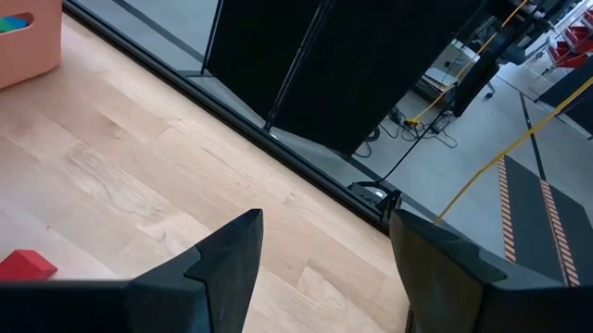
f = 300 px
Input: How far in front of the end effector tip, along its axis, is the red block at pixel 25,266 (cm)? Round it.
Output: 11 cm
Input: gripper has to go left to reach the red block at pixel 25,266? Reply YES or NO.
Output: YES
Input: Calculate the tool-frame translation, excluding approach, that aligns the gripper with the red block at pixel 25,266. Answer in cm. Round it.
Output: 24 cm to the left, 11 cm down
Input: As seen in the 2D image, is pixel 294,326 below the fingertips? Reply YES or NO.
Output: YES
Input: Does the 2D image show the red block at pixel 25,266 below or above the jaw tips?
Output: below
